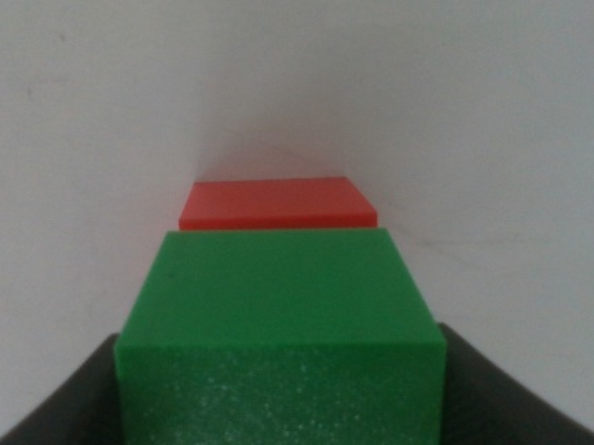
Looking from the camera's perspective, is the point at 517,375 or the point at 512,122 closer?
the point at 512,122

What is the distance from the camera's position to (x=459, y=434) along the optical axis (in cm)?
9.8

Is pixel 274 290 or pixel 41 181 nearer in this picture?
pixel 274 290

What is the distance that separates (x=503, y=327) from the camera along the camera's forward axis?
220 millimetres

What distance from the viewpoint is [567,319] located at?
0.728 feet

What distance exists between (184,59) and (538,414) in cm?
14.3

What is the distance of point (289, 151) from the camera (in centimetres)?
19.8

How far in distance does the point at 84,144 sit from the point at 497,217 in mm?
135

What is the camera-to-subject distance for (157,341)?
0.310 ft

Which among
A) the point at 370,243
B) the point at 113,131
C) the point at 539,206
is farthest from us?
the point at 539,206

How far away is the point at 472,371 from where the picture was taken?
3.85 inches

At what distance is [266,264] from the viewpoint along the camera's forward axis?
4.99 inches

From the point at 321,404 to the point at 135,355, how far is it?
1.16 inches

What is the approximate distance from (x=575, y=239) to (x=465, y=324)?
0.05 meters

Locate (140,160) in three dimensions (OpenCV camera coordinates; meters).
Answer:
(-0.049, -0.020, 0.193)

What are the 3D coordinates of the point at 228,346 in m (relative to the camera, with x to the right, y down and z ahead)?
(-0.010, 0.019, 0.093)

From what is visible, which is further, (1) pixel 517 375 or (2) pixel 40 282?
(1) pixel 517 375

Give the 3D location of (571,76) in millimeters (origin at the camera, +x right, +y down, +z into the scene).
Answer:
(86, -46, 201)

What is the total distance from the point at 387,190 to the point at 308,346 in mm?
116

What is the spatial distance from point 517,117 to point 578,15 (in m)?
0.04

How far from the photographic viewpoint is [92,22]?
182mm

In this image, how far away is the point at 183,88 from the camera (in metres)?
0.19

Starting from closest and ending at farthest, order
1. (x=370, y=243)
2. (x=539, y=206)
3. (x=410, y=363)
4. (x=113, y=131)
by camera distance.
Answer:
1. (x=410, y=363)
2. (x=370, y=243)
3. (x=113, y=131)
4. (x=539, y=206)
